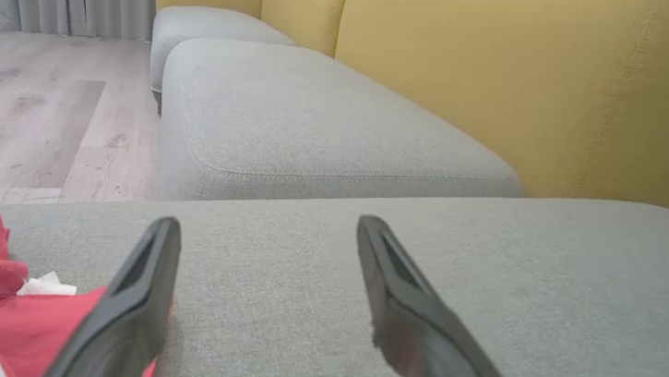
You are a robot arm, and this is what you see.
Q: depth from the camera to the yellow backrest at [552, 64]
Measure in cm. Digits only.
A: 79.7
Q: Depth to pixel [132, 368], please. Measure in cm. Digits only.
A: 7.1
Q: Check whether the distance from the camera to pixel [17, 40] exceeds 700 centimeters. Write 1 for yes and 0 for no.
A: 0
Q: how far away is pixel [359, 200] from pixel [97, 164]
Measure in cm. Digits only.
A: 106.7
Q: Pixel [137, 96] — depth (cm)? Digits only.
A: 192.9
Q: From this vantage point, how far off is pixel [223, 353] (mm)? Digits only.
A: 237
